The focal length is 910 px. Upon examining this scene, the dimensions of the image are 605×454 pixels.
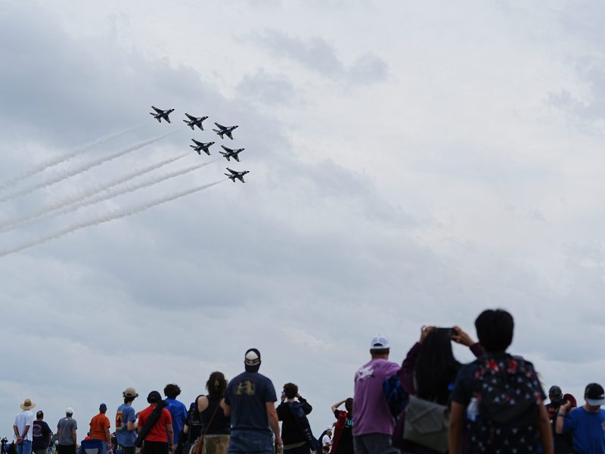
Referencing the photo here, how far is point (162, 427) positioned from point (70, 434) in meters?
6.85

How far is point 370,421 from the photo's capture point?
9.60 meters

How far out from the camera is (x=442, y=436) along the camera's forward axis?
7203 mm

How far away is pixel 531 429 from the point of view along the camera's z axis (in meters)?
5.97

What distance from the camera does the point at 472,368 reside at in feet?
20.1

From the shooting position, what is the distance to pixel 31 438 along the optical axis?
883 inches

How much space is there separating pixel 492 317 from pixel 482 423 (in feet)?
2.34

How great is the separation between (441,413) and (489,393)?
4.06ft

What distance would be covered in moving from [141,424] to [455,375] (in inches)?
414

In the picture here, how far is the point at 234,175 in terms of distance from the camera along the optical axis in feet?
232

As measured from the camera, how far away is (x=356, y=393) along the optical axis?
9.90m

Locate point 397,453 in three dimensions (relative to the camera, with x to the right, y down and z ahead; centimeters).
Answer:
(100, 238, 959)

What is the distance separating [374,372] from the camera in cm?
959

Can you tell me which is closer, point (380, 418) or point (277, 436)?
point (380, 418)

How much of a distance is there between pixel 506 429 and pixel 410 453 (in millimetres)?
1887

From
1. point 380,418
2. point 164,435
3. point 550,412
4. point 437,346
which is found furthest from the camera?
point 164,435

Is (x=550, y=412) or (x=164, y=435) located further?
(x=164, y=435)

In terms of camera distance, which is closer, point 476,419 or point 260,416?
point 476,419

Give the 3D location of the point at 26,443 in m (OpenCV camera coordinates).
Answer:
(-6.76, 5.30, 22.33)

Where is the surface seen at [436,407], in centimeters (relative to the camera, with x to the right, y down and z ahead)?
(105, 142, 716)

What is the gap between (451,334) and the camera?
292 inches

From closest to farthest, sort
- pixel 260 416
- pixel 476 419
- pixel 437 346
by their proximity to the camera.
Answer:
pixel 476 419, pixel 437 346, pixel 260 416

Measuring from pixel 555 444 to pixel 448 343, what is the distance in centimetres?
474
